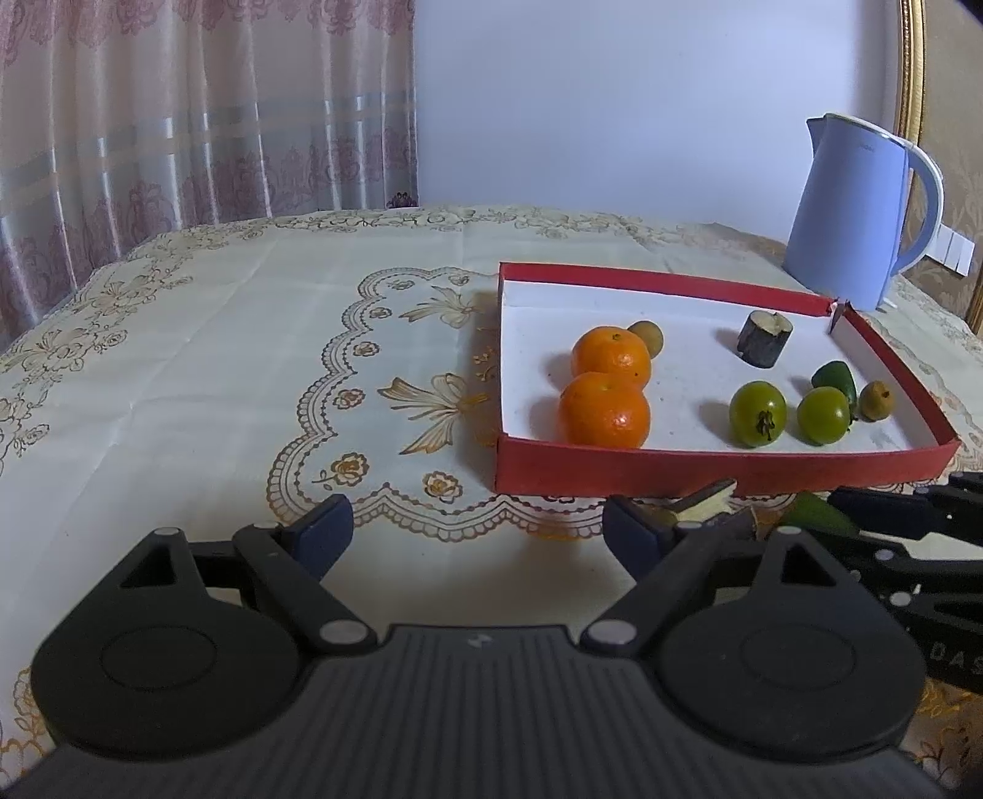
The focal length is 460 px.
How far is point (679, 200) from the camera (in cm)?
98.2
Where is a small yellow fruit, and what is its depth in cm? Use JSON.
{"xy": [872, 412], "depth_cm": 22.8}
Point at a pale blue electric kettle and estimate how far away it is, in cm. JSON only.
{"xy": [845, 240], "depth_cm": 38.6}
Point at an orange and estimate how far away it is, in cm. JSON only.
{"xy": [602, 409], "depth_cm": 19.1}
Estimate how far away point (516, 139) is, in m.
1.047
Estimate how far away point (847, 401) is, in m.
0.207
